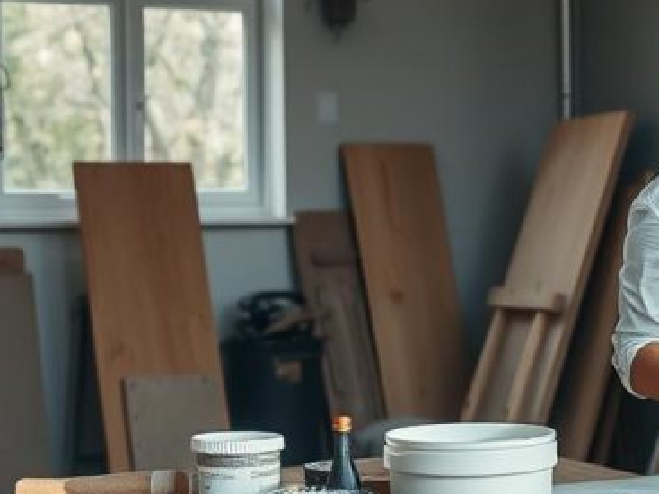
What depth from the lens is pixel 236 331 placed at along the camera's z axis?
6322 mm

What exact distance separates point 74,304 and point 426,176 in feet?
4.73

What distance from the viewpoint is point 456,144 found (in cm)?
673

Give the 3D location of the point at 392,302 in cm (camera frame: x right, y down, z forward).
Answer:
(24, 21, 643)

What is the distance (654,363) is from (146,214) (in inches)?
135

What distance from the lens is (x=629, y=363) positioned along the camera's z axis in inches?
118

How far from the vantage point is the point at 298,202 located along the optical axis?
646 cm

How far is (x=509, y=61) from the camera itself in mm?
6808

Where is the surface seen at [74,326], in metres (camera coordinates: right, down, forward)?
(-0.91, 0.28, 6.13)

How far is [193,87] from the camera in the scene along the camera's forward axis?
645cm

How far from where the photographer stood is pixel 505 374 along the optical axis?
618 cm

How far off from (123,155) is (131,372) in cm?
89

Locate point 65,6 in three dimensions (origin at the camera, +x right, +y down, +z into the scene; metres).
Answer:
(-0.96, -0.88, 6.26)

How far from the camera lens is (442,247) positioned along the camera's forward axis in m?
6.53

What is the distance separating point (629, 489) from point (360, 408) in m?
3.73

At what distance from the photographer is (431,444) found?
2216mm

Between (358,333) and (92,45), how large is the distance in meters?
1.45

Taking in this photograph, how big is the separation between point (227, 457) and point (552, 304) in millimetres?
3588
